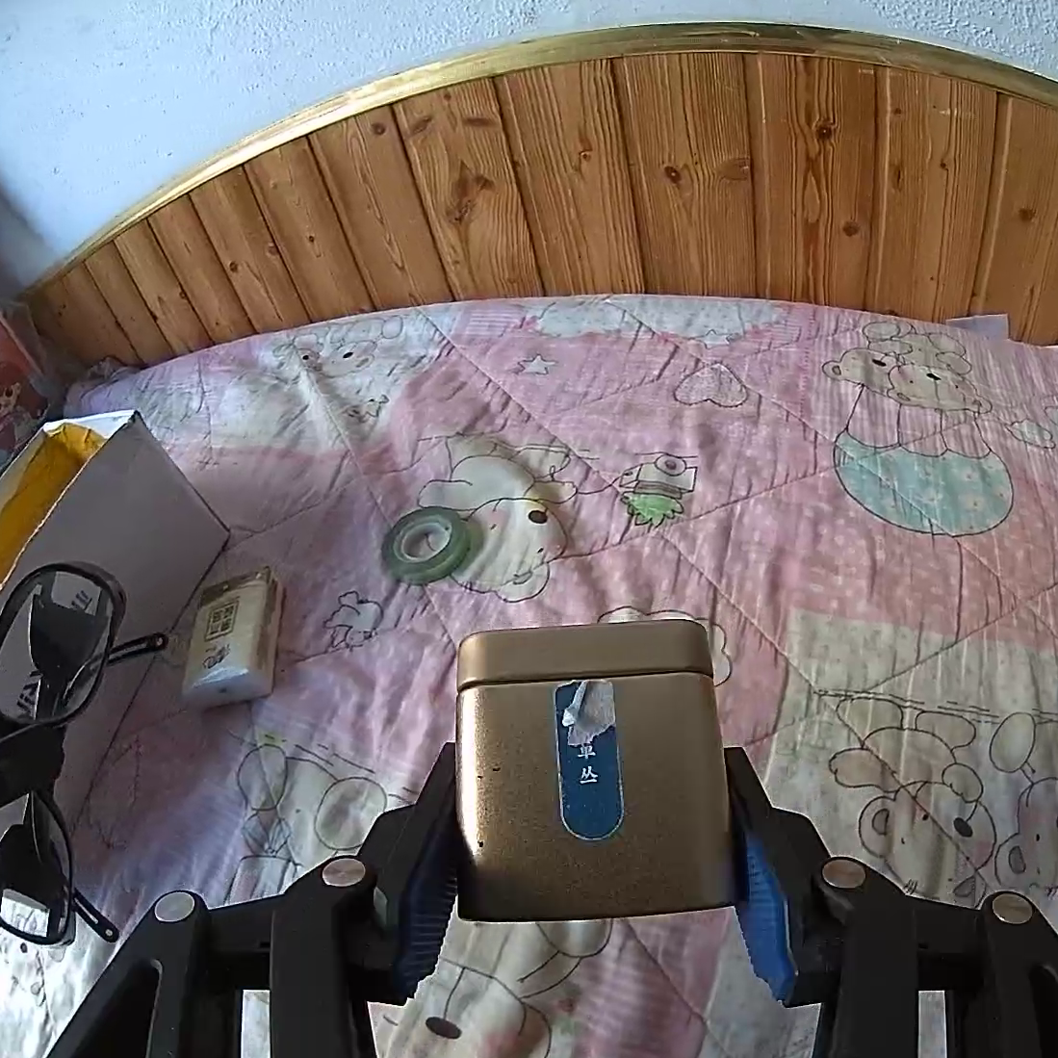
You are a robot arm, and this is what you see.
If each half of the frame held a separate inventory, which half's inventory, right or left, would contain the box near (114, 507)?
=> left
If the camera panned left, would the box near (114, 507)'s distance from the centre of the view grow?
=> no
